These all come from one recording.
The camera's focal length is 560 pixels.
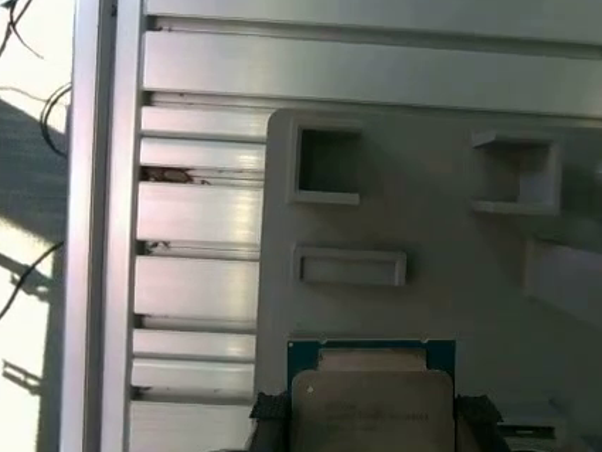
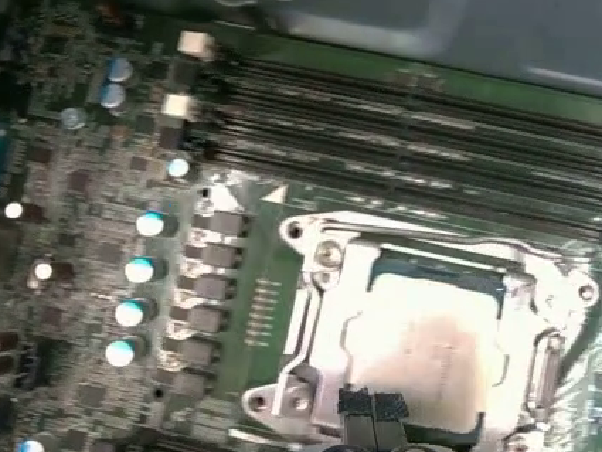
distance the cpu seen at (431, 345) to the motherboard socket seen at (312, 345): 3.7 centimeters
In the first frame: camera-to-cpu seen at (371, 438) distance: 14.1 centimeters
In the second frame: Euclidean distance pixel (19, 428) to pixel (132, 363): 4.3 centimeters
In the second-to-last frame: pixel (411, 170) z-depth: 29.0 centimeters
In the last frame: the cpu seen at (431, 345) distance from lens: 17.1 centimeters
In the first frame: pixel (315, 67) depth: 29.4 centimeters
